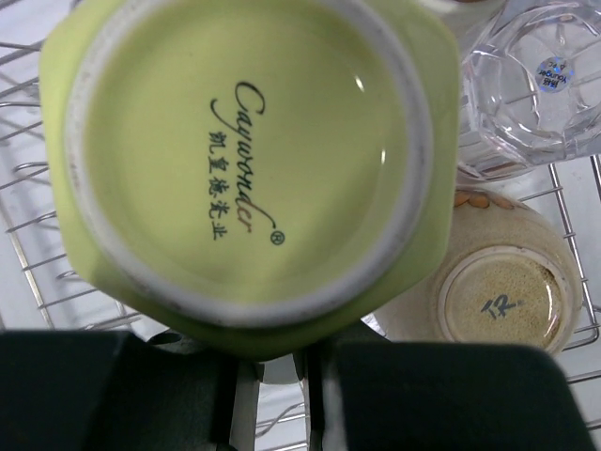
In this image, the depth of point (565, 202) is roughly 10 in.
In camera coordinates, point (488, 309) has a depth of 7 in.
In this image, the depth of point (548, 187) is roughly 10 in.
